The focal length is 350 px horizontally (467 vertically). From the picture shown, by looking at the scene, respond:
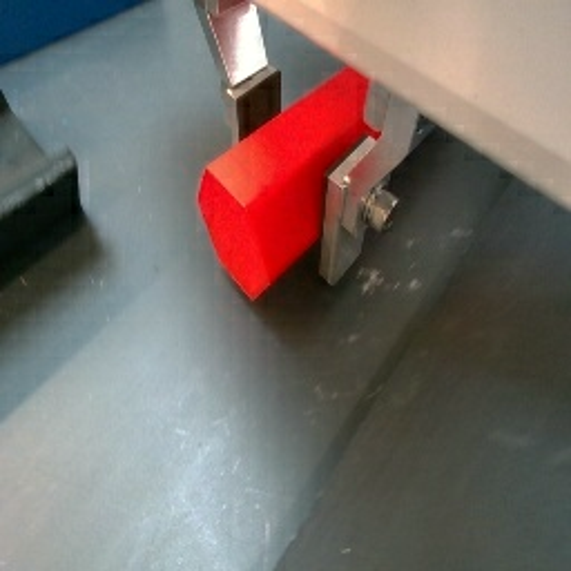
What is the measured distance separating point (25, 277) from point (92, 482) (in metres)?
0.08

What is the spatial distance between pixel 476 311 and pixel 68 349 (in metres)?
0.15

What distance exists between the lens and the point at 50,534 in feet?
0.34

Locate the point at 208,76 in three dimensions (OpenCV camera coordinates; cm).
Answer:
(-4.4, -9.8, 21.7)

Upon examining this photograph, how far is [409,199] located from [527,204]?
4.8 centimetres

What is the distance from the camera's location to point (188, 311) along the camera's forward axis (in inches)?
5.49

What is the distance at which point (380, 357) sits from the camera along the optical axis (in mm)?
130

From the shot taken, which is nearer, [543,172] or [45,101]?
[543,172]

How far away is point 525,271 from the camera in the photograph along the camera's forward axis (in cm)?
11.4

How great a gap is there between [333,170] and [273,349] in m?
0.05

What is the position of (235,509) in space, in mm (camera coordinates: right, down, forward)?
(-14, 52, 107)

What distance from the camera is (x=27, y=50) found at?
229 millimetres

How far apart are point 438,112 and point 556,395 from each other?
0.06m

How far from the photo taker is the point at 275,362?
0.424ft

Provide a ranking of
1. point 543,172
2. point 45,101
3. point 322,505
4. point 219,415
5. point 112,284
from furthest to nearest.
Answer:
point 45,101 > point 112,284 > point 219,415 > point 322,505 > point 543,172

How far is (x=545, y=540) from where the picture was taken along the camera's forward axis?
0.06 m

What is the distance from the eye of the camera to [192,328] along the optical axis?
5.34 inches

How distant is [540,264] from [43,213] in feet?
0.59

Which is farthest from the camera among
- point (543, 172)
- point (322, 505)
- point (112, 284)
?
point (112, 284)

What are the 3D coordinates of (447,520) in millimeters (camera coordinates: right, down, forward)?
(36, 38, 75)

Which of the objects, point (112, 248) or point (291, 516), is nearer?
point (291, 516)

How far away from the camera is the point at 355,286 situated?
0.14 metres
